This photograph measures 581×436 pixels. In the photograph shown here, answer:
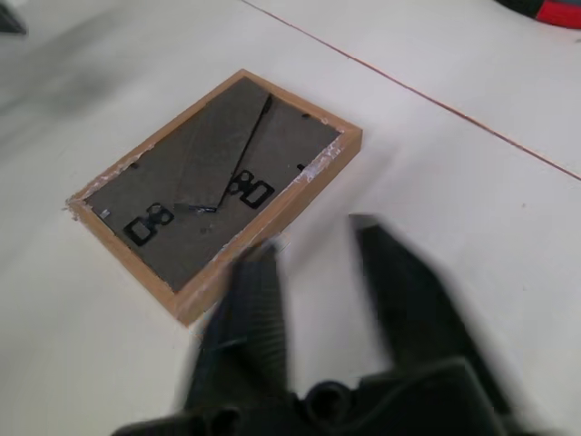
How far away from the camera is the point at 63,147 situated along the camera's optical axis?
276 mm

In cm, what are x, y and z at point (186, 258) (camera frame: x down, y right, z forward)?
(2.2, -5.4, 19.5)

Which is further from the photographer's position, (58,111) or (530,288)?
(58,111)

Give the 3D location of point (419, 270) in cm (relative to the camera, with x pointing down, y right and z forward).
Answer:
(1.1, 2.9, 7.8)

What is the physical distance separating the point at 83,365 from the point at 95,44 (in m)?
0.30

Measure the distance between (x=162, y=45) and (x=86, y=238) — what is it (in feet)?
0.65

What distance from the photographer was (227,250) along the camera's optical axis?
0.20m

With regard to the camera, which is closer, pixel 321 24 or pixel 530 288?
pixel 530 288

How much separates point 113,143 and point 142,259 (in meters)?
0.12

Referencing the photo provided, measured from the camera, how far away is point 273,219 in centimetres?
20.5

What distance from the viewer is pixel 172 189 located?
217mm

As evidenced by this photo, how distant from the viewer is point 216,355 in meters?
0.07

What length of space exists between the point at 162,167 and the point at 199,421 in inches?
7.45

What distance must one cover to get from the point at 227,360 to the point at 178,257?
13.3 cm

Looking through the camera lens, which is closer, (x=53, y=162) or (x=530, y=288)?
(x=530, y=288)

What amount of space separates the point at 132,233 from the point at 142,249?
13 mm

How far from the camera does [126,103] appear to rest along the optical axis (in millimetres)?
294

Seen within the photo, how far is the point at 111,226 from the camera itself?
0.21 meters

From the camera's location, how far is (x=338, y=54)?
1.006ft

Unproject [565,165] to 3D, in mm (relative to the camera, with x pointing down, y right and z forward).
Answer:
(-34, 180, 228)

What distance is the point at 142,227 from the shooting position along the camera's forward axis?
0.677 feet
